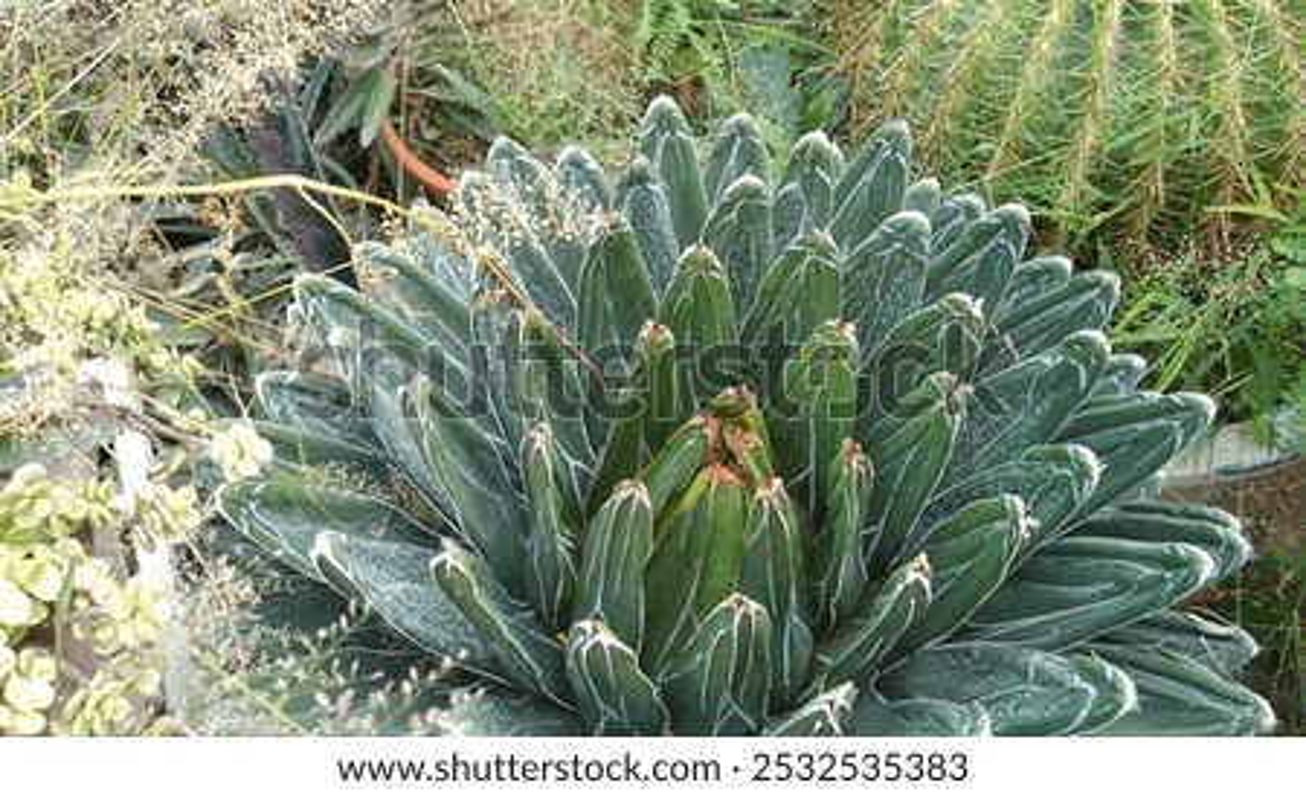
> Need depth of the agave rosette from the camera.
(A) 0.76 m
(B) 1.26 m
B
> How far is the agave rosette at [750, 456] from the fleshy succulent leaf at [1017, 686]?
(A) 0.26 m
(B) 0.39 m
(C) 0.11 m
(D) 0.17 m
D
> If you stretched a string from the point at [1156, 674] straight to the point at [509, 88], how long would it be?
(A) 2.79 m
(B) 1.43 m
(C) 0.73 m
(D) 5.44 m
C
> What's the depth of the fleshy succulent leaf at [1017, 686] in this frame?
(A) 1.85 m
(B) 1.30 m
B
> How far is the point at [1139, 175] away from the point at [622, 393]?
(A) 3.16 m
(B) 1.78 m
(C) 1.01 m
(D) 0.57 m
D
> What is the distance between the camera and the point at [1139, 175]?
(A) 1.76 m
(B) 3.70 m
A
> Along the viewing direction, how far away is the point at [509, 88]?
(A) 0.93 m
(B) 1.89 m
B
